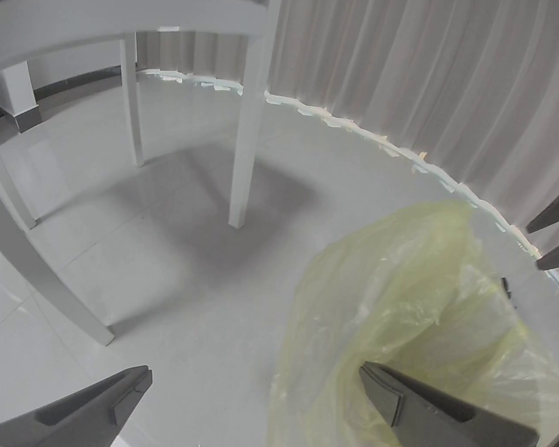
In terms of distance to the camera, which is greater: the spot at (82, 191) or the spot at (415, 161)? spot at (415, 161)
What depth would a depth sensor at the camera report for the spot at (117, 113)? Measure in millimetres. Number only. 856
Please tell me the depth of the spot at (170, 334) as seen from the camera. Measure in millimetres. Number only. 287
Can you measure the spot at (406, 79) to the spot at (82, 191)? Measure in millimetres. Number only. 1444
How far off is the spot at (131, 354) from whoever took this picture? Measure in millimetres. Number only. 247
